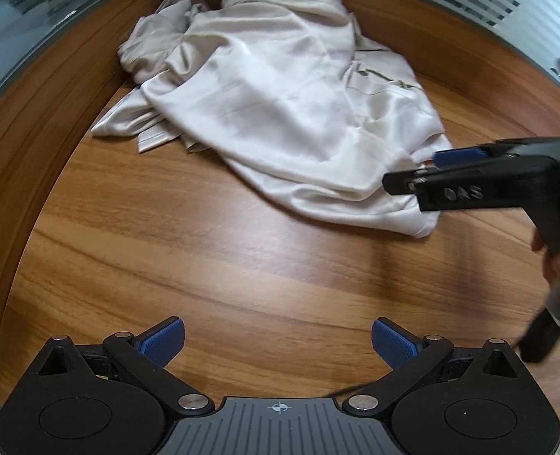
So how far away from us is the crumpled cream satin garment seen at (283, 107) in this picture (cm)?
~27.9 centimeters
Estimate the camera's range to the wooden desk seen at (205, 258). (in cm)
~24.1 centimeters
